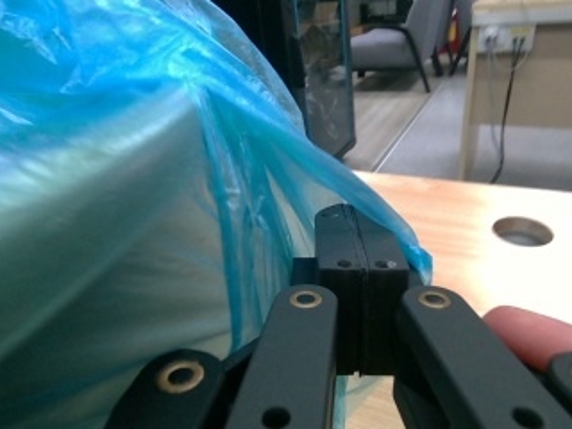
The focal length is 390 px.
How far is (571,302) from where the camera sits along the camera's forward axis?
0.258 metres

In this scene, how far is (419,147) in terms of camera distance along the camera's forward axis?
209.9 cm

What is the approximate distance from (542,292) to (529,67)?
127.7 centimetres

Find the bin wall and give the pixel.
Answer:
(52, 269)

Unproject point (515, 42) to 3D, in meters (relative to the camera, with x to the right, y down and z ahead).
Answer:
(0.758, -0.570, 1.218)

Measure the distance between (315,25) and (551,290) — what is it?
1507 mm

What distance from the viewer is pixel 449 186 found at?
1.377 feet

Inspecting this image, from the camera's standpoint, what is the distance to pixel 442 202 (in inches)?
15.49

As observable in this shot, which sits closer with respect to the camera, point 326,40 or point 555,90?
point 555,90

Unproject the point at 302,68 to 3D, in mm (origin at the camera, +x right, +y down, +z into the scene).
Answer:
(65, -536, 1426)

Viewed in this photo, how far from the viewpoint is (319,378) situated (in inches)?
2.07

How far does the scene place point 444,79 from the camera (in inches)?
127.41

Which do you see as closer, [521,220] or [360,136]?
[521,220]

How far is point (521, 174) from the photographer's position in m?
1.709

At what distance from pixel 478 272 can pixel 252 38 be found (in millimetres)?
1218

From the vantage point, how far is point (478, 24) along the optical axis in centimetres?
124.7

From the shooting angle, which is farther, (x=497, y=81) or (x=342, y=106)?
(x=342, y=106)

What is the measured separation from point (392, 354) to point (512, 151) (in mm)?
2195
